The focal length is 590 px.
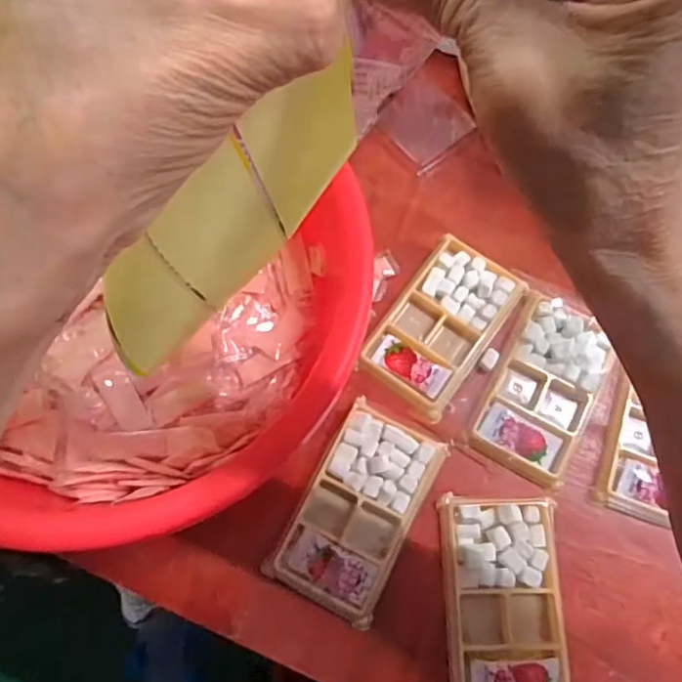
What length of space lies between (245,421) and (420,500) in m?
0.133

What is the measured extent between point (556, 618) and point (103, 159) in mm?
399

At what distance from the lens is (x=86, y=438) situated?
1.219ft

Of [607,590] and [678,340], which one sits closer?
[678,340]

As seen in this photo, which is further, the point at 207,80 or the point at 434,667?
the point at 434,667

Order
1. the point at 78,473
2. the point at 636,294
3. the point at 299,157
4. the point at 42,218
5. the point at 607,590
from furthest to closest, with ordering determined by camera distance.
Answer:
the point at 607,590, the point at 78,473, the point at 299,157, the point at 636,294, the point at 42,218

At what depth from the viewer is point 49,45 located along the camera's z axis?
113 mm

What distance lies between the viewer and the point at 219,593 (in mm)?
399

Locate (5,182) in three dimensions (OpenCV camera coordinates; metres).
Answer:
(-0.067, -0.031, 0.117)

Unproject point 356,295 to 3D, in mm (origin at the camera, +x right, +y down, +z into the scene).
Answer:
(9, -26, 344)

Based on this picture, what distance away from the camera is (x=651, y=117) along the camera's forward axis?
0.131m

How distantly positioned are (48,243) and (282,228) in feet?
0.361

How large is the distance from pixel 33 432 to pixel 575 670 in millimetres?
384

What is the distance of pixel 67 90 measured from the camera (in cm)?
11.5

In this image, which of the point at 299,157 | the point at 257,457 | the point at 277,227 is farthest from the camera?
the point at 257,457

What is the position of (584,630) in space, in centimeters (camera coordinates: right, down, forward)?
(16.2, 19.3, 39.3)

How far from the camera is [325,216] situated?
15.67 inches

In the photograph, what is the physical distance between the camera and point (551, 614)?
15.41 inches

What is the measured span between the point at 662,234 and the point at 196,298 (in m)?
0.155

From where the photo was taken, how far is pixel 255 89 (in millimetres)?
131

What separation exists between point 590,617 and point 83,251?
0.403 m

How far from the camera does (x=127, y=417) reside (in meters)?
0.376
